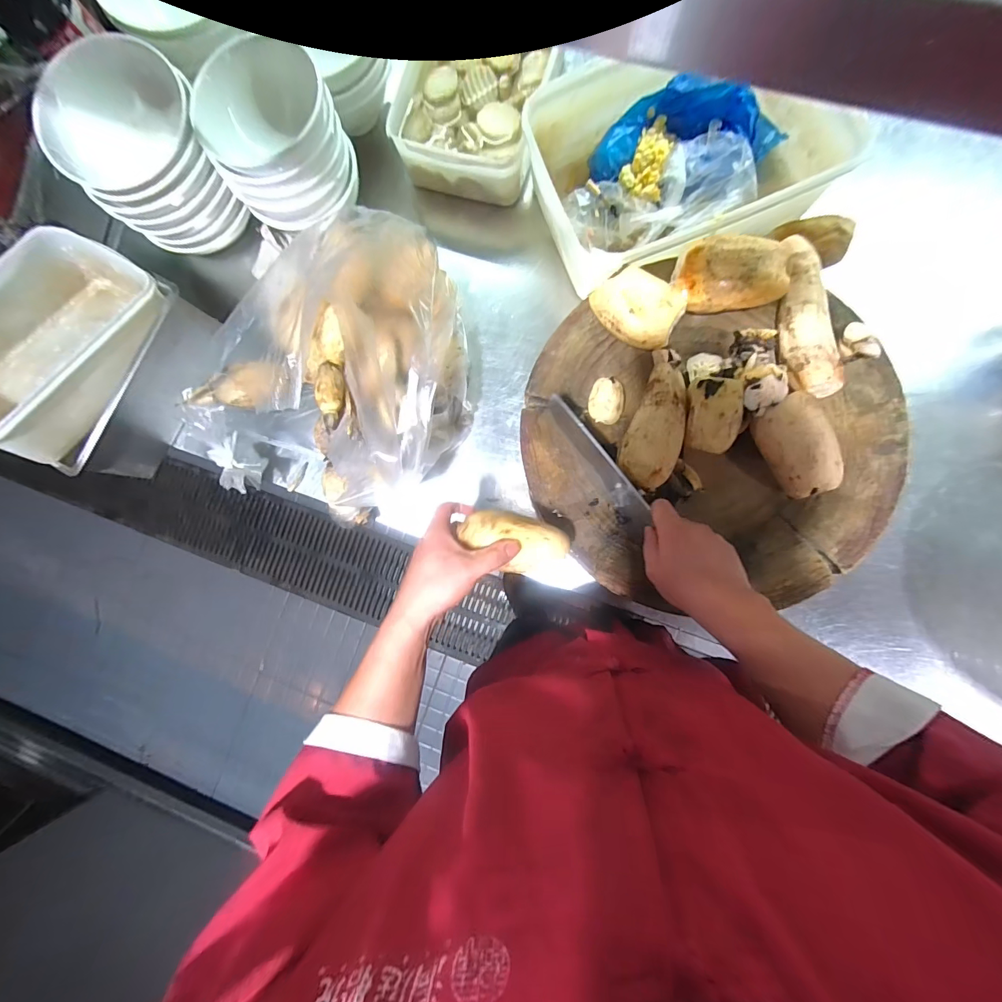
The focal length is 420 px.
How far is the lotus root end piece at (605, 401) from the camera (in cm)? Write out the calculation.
Edge pixels: (605, 377), (605, 425)
Actual size ≈ 6.2 cm
Size in the image = 425 − 377 = 48 px
Distance from the camera = focal length × actual size / size in the image = 420 × 6.2 / 48 = 54.2 cm
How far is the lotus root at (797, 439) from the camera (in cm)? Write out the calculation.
Edge pixels: (776, 404), (827, 492)
Actual size ≈ 12.1 cm
Size in the image = √((827 − 776)² + (492 − 404)²) = 102 px
Distance from the camera = focal length × actual size / size in the image = 420 × 12.1 / 102 = 49.8 cm
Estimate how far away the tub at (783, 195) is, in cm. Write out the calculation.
Edge pixels: (548, 229), (867, 116)
Actual size ≈ 48.9 cm
Size in the image = √((867 − 548)² + (229 − 116)²) = 338 px
Distance from the camera = focal length × actual size / size in the image = 420 × 48.9 / 338 = 60.8 cm
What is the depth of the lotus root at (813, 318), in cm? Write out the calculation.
Edge pixels: (784, 239), (819, 399)
Actual size ≈ 19.6 cm
Size in the image = √((819 − 784)² + (399 − 239)²) = 164 px
Distance from the camera = focal length × actual size / size in the image = 420 × 19.6 / 164 = 50.2 cm
